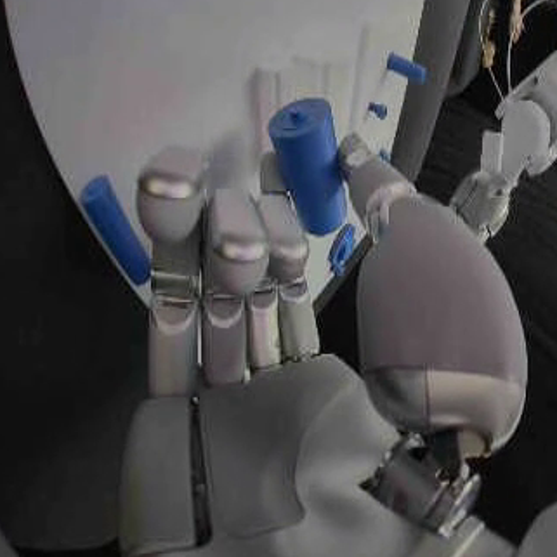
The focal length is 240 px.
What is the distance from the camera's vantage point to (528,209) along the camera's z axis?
98.7 cm

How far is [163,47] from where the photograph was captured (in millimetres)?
76

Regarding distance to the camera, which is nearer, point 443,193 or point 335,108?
point 335,108

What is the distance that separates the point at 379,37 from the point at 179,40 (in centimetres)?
18.7

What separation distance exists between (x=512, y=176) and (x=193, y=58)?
0.396 meters

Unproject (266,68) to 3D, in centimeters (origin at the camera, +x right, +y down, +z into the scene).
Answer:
(-1.1, -9.8, 11.4)

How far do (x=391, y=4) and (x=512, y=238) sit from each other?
1.526 meters

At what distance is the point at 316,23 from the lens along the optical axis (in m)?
0.113

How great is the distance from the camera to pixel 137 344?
16.1cm

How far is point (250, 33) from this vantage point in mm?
96

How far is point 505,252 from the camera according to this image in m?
0.906

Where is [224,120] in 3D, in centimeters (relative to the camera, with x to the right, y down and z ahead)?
(-3.3, -7.0, 11.9)

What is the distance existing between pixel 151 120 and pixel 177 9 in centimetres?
4.3

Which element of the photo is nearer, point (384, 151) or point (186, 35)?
point (186, 35)

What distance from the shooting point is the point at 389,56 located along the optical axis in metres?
0.174

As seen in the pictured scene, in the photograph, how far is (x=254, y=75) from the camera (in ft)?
0.370

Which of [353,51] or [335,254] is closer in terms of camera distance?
[353,51]
